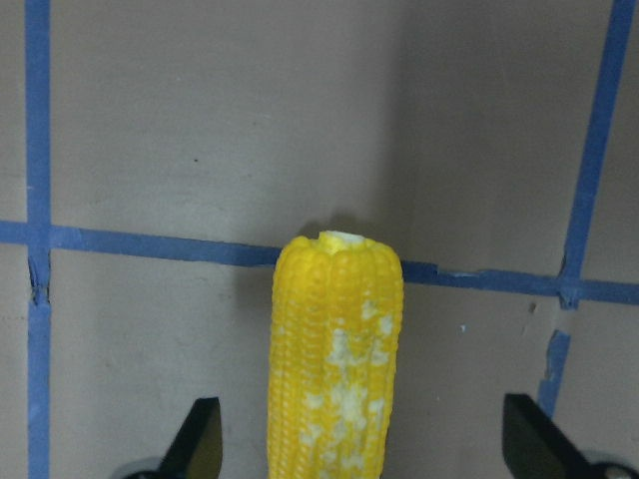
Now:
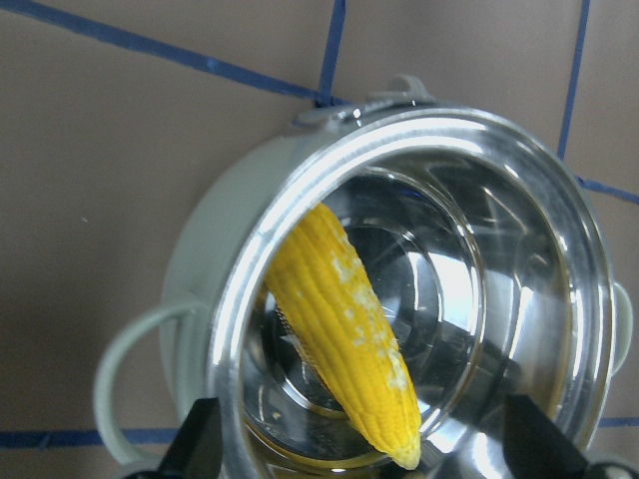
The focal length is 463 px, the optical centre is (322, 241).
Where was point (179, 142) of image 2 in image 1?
out of view
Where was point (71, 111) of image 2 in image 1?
out of view
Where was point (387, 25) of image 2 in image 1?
out of view
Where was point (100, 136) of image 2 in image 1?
out of view
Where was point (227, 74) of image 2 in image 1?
out of view
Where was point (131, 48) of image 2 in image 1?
out of view
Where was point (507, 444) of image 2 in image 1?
on the gripper
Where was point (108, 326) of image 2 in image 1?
out of view
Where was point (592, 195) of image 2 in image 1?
out of view
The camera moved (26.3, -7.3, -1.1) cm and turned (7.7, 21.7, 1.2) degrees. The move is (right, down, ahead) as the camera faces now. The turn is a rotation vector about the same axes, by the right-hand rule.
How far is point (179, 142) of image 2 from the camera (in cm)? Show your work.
Match in image 1: out of view, so can't triangulate
Estimated depth ≈ 29.8 cm
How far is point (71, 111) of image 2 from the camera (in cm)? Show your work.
Match in image 1: out of view, so can't triangulate
Estimated depth ≈ 27.2 cm
